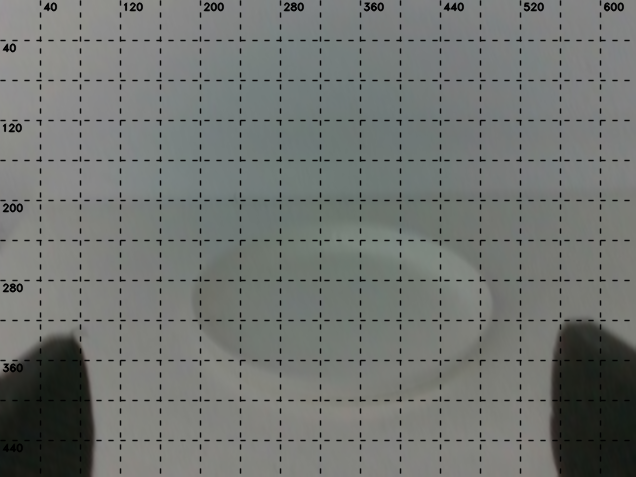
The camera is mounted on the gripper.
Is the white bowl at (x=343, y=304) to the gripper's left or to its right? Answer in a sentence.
Aligning the TCP with the white bowl at (x=343, y=304) requires a shift to the right.

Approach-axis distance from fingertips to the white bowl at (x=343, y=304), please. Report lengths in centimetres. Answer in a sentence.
The axial distance from the jaws to the white bowl at (x=343, y=304) is 32.2 centimeters.

